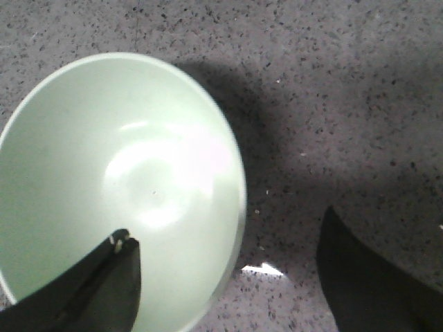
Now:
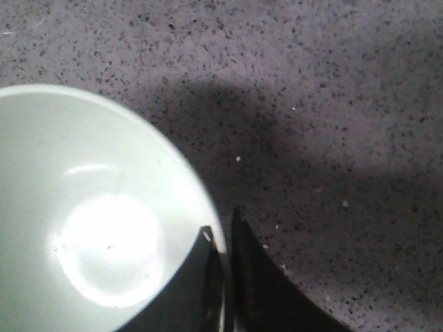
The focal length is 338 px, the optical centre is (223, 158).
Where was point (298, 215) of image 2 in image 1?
[286, 179]
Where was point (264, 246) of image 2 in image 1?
[256, 211]
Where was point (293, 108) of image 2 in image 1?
[278, 81]
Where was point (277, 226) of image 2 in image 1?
[267, 191]
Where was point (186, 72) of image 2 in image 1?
[178, 55]
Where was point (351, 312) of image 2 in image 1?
hidden
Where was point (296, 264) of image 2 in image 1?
[287, 225]
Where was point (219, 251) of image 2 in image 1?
on the gripper
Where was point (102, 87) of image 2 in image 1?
hidden
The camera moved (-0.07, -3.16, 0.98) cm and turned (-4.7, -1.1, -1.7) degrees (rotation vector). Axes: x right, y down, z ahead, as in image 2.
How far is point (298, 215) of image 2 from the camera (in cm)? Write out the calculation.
Same point in image 1: (286, 179)
Lens distortion: small
Without the rotation = (286, 179) rotated by (4.7, 1.1, 1.7) degrees = (292, 153)
Disparity in y = 153 - 215 = -62 px
Pixels from centre = 153 - 158 = -5 px
Depth = (focal length * move down - pixels from centre * move ahead) / disparity = (338 * (-3.16) - (-5) * 0.98) / (-62) = (-1068.08 - (-4.9)) / (-62) = -1063.18 / (-62) = 17.1 cm
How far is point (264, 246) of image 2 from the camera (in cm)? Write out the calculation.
Same point in image 1: (256, 211)
Lens distortion: small
Without the rotation = (256, 211) rotated by (4.7, 1.1, 1.7) degrees = (261, 184)
Disparity in y = 184 - 246 = -62 px
Pixels from centre = 184 - 158 = 26 px
Depth = (focal length * move down - pixels from centre * move ahead) / disparity = (338 * (-3.16) - 26 * 0.98) / (-62) = (-1068.08 - 25.48) / (-62) = -1093.56 / (-62) = 17.6 cm
